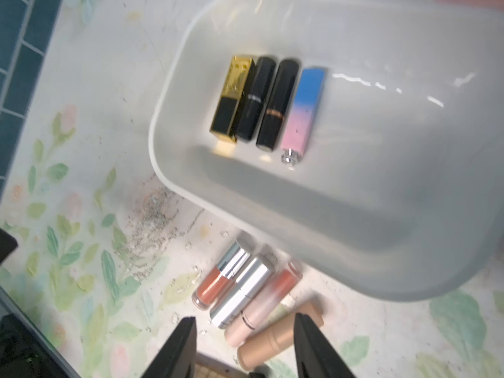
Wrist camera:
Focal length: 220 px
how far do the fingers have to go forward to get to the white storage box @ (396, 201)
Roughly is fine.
10 centimetres.
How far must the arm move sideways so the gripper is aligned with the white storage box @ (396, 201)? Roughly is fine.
Right: 13 centimetres.
